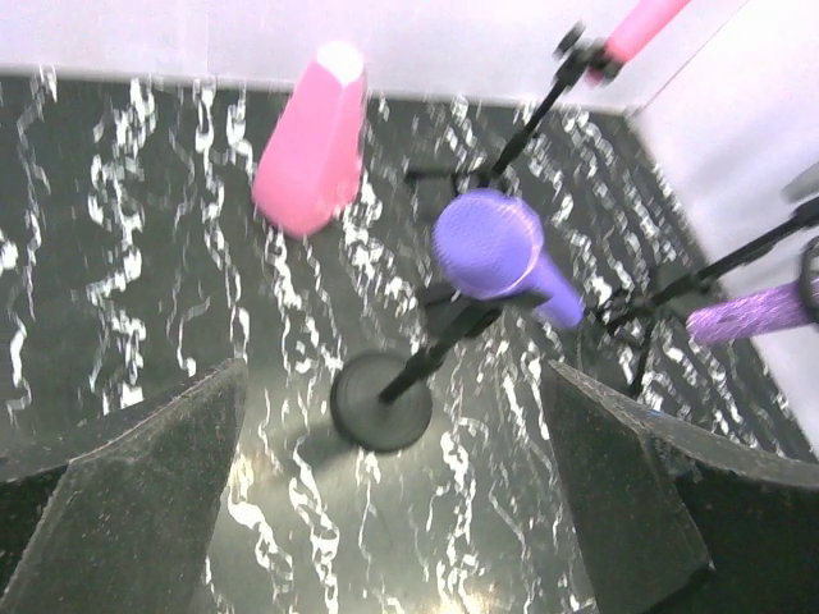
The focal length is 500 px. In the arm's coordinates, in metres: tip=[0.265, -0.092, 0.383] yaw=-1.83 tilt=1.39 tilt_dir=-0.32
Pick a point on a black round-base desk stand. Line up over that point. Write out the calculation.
Black round-base desk stand: at (379, 393)
Where the gripper would land: (259, 513)
Error right in the picture ≈ 0.105 m
Error up in the picture ≈ 0.121 m
Picture right, in the arm's axes = (cos(yaw), sin(yaw)) = (cos(-1.83), sin(-1.83)) = (-0.256, -0.967)
Picture up, in the arm's axes = (-sin(yaw), cos(yaw)) = (0.967, -0.256)
Move = error right × picture right + error up × picture up = 0.105 × (-0.256, -0.967) + 0.121 × (0.967, -0.256) = (0.090, -0.133) m
New position = tip + move = (0.265, -0.092) + (0.090, -0.133) = (0.355, -0.225) m
Distance to move = √(0.090² + (-0.133)²) = 0.161 m
Lined up before moving (within 0.02 m)? 0.161 ≥ 0.02, so no
